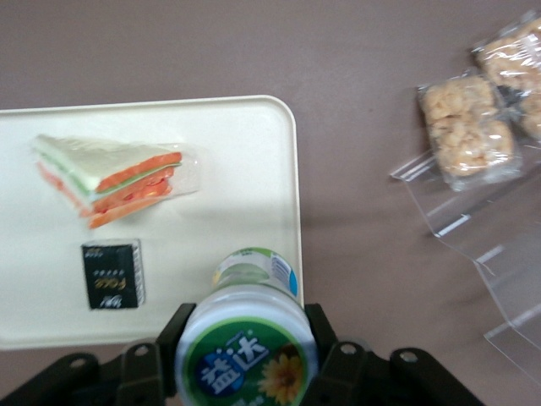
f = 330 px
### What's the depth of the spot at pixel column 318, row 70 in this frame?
Around 0.347 metres.

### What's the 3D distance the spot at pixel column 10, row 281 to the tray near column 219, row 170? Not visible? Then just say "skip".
Approximately 0.280 metres.

